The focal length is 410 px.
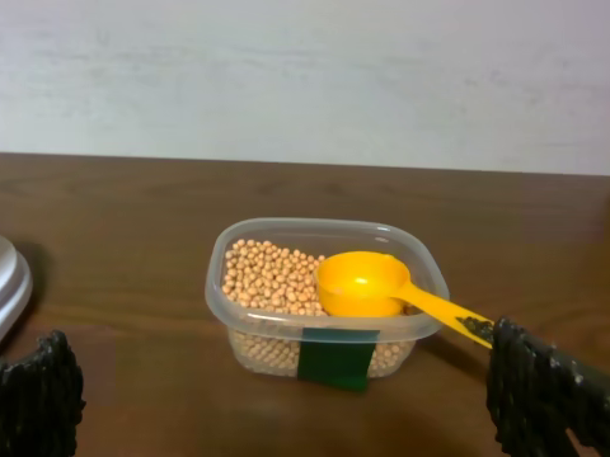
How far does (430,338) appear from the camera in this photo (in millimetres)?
339

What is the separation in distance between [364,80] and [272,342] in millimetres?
423

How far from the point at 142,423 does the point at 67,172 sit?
0.410 metres

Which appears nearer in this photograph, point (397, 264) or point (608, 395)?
point (608, 395)

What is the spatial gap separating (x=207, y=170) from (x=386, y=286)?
36.9 centimetres

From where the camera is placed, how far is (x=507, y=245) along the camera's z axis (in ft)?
1.549

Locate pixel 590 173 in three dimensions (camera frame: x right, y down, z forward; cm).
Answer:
(43.9, -8.6, 66.6)

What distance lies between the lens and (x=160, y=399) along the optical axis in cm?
26.7

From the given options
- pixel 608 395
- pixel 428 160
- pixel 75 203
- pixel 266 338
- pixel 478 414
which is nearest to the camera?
pixel 608 395

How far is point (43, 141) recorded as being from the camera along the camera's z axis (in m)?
0.567

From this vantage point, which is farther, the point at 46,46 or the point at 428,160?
the point at 428,160

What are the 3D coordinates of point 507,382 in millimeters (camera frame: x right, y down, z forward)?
(44, 34, 94)

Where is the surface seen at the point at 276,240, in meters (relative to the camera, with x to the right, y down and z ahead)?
(-0.024, 0.010, 0.330)

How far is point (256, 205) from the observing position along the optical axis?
50.2 centimetres

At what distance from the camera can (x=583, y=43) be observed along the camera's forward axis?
0.566 metres

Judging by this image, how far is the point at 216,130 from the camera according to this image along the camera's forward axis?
58.3 cm

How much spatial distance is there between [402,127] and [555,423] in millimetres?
561

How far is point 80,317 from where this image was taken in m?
0.319

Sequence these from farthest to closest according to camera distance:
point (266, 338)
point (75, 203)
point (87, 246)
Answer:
point (75, 203)
point (87, 246)
point (266, 338)

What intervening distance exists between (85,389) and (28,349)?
0.062m

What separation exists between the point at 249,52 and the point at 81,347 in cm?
41.0

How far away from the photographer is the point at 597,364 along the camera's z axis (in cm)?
33.3

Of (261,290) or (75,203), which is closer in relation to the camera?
(261,290)
